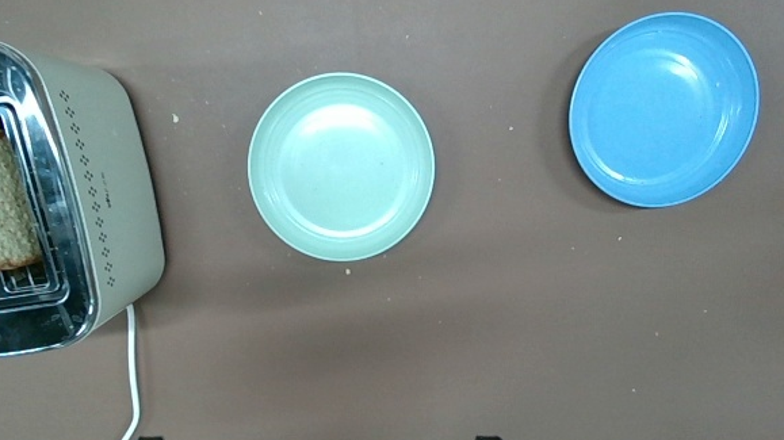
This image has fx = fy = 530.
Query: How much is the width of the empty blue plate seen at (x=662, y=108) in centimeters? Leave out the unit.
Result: 20.0
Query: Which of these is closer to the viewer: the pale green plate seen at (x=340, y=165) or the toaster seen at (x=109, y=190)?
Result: toaster
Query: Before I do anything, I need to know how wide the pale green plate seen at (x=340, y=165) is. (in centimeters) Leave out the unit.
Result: 19.9
